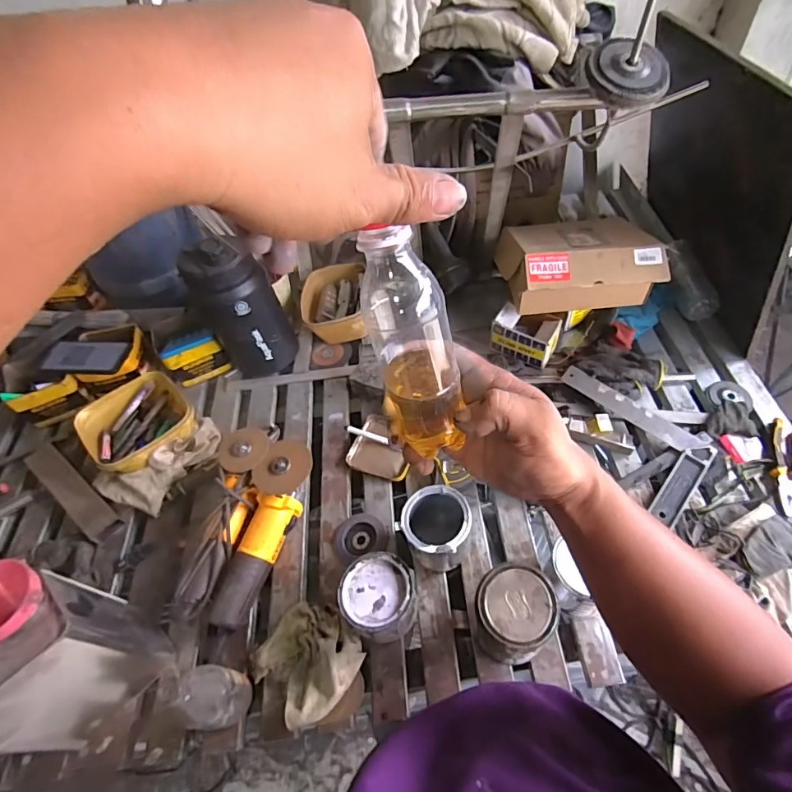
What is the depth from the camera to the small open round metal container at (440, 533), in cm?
72.4
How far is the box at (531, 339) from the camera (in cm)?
97.3
